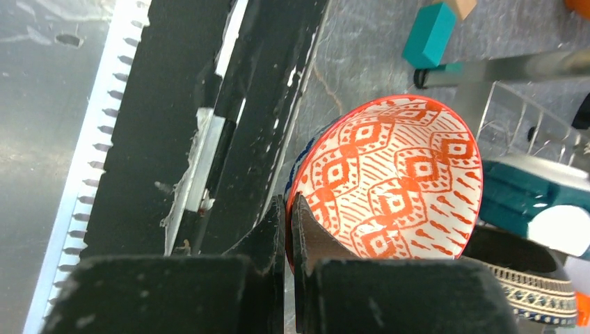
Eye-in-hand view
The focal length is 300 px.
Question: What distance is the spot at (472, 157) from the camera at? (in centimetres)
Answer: approx. 15.8 centimetres

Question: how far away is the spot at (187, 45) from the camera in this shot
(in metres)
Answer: approx. 0.187 metres

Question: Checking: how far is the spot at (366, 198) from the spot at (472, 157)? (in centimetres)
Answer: approx. 6.0 centimetres

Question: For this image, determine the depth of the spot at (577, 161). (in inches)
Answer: approx. 15.5 inches

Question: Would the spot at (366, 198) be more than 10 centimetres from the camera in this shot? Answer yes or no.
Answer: yes

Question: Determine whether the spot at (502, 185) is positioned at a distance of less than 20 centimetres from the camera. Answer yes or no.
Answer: no

